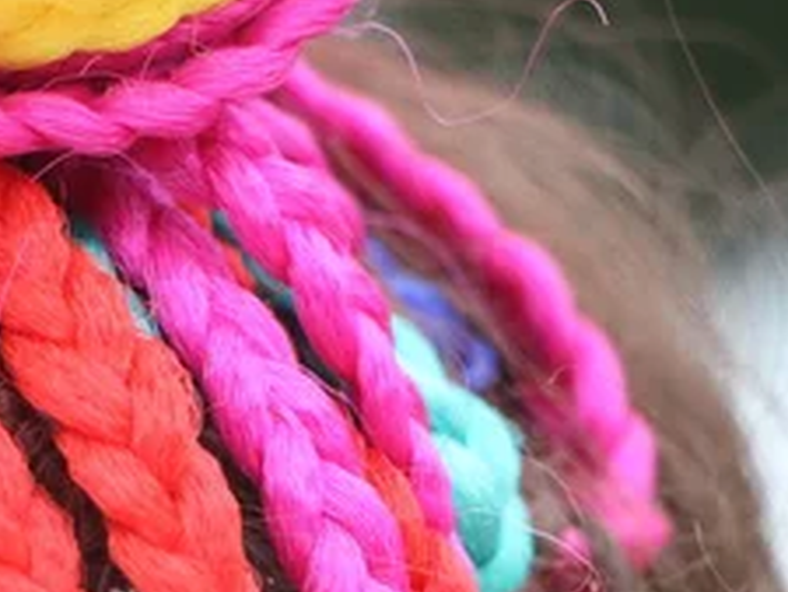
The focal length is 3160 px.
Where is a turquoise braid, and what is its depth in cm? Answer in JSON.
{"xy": [450, 425], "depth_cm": 43.8}
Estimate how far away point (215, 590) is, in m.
0.38
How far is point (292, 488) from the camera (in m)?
0.39
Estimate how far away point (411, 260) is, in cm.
50.6
